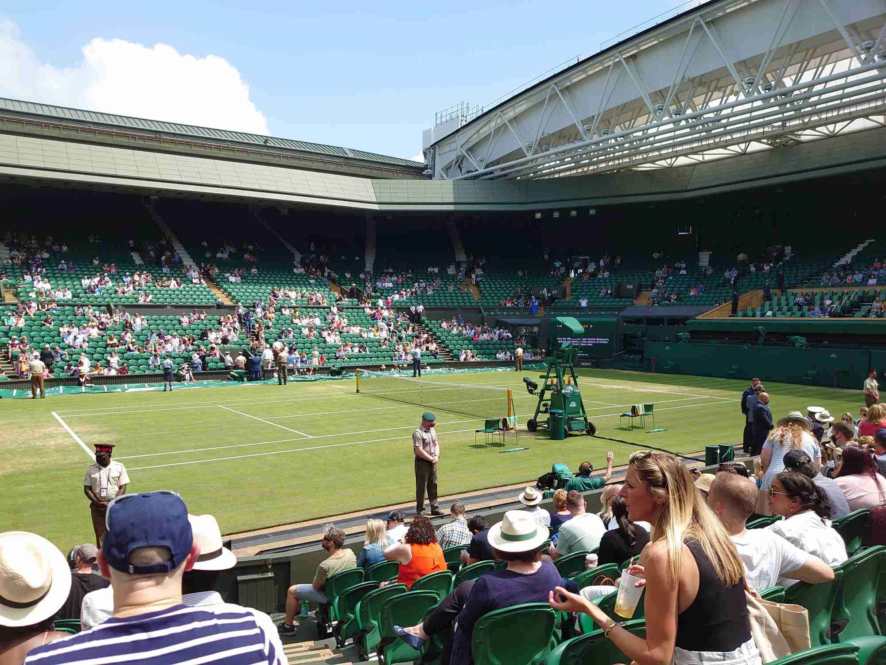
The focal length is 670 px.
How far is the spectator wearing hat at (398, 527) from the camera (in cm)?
836.7
